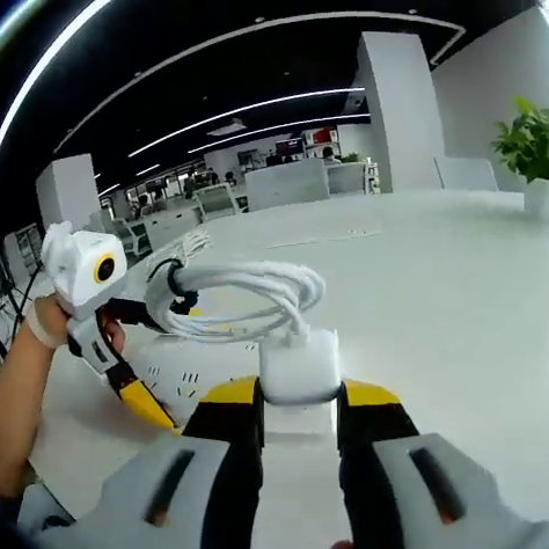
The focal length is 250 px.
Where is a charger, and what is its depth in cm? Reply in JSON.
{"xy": [299, 368], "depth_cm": 10.3}
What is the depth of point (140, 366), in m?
0.195
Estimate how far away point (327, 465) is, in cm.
12.3
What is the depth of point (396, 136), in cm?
206.0
